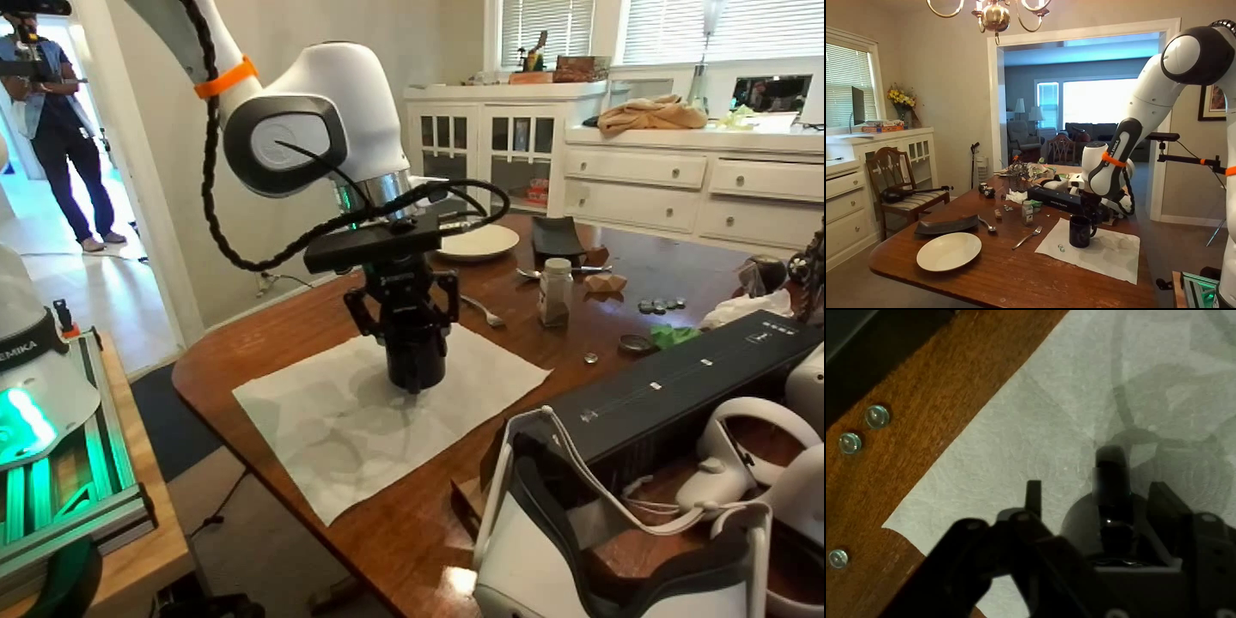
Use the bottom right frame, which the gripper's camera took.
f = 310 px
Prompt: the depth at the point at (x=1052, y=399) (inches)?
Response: 9 inches

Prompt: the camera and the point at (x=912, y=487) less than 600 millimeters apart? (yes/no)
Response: Yes

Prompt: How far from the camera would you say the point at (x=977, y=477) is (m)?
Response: 0.24 meters

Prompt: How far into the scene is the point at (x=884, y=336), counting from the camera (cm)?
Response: 19 centimeters

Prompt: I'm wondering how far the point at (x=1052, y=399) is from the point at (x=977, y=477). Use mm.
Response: 83 millimeters

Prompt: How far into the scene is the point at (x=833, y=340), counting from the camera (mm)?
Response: 172 millimeters

